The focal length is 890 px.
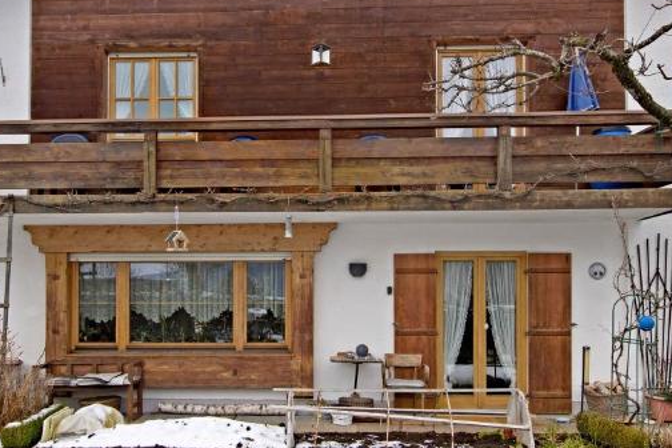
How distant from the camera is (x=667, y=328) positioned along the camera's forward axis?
1076 cm

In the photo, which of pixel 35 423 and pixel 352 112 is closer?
pixel 35 423

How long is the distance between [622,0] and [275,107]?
454 cm

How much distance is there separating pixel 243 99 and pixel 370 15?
1.93m

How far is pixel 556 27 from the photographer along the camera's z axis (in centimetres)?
1120

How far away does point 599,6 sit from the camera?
11.3 meters

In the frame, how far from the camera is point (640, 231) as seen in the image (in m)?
10.9

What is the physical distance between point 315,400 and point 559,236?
349cm

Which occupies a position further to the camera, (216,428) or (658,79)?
(658,79)

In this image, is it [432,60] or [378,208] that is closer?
[378,208]

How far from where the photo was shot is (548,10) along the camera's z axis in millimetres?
11234

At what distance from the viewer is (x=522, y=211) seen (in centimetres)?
967

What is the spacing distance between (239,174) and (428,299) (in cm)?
285

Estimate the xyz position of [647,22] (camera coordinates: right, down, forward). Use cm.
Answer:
(384, -251, 1116)

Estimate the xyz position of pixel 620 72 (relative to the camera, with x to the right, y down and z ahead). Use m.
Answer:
(2.77, -1.49, 8.82)

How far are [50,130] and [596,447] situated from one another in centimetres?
646

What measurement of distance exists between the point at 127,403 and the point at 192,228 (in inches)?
83.6

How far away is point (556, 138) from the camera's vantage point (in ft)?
31.3

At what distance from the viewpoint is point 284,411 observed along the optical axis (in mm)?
9029

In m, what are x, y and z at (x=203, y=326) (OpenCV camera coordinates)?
(-1.63, 1.24, 10.85)

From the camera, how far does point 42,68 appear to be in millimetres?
11057
